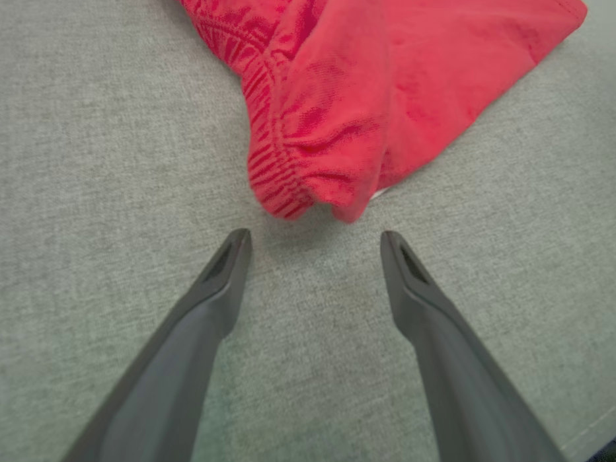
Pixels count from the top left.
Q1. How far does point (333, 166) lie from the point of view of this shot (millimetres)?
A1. Around 88 mm.

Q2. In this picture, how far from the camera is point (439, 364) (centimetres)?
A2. About 6.6 cm from the camera.

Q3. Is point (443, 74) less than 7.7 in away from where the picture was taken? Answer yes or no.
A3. yes

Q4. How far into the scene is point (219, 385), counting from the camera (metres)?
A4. Roughly 0.091 m from the viewpoint.

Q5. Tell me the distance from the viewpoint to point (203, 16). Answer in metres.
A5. Approximately 0.135 m.

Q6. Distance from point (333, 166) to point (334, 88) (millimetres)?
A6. Approximately 24 mm.

